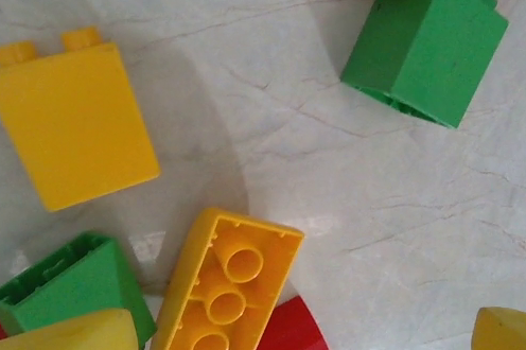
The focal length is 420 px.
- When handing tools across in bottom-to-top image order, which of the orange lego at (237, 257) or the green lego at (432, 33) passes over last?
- The green lego
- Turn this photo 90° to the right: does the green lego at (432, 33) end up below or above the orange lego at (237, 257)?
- Below
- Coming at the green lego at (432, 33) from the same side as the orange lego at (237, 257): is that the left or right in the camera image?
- Left
